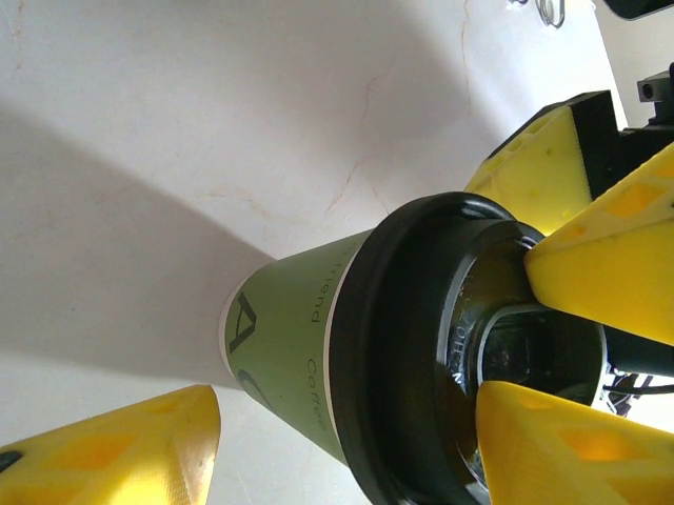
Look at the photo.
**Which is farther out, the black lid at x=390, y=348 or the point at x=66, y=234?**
The point at x=66, y=234.

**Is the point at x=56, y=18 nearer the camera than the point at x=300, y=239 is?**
Yep

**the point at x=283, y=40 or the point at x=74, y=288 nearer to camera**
The point at x=74, y=288.

